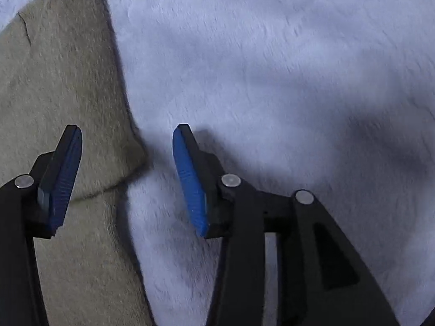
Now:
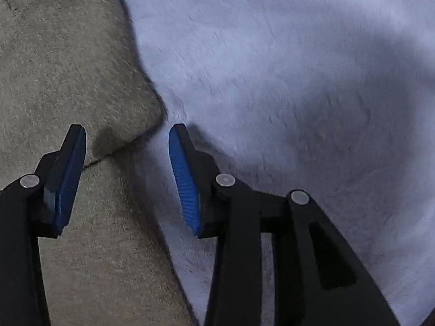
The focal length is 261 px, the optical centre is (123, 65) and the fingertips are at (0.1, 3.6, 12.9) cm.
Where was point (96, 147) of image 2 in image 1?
[89, 182]
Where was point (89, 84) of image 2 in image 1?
[86, 127]
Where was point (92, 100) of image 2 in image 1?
[88, 140]
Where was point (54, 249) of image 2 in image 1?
[50, 261]
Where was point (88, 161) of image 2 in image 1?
[81, 193]
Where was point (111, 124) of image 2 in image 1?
[102, 162]
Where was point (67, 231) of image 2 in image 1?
[62, 249]
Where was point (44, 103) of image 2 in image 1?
[49, 139]
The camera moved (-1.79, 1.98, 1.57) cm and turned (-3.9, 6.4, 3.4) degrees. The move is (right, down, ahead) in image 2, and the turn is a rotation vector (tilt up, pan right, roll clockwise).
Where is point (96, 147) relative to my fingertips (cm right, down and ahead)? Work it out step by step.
In image 1: (89, 182)
Lens distortion: too large to triangulate
Estimated depth ~ 13.7 cm
Right of the camera ~ -1.5 cm
Down from the camera ~ 4.5 cm
From the fingertips = (right, down, depth) - fingertips = (-1.5, 4.5, 13.7) - (0.1, 3.6, 12.9) = (-1.6, 0.9, 0.8) cm
Is that point where the fingertips would close? maybe
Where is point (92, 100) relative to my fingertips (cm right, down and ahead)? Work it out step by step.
In image 1: (88, 140)
Lens distortion: too large to triangulate
Estimated depth ~ 14.5 cm
Right of the camera = (x - centre x) * depth / focal length = (92 - 123) * 14.5 / 261 = -1.7 cm
Down from the camera = (y - centre y) * depth / focal length = (100 - 65) * 14.5 / 261 = 1.9 cm
From the fingertips = (right, down, depth) - fingertips = (-1.7, 1.9, 14.5) - (0.1, 3.6, 12.9) = (-1.8, -1.7, 1.6) cm
Is that point where the fingertips would close? no
